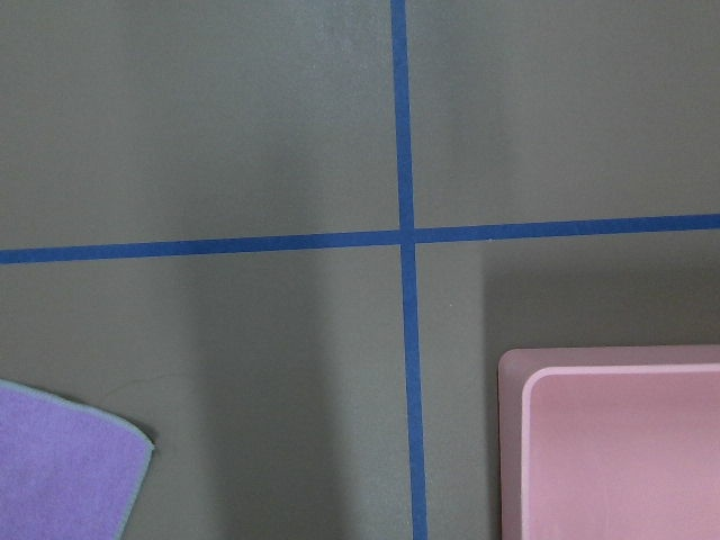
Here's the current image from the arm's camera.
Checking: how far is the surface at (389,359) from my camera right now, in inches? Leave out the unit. 14.3
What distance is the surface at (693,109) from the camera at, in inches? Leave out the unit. 13.7
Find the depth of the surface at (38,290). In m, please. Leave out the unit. 0.373
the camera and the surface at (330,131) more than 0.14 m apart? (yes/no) Yes
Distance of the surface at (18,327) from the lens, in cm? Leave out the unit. 37.5
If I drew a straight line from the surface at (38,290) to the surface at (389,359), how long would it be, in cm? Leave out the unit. 25.6
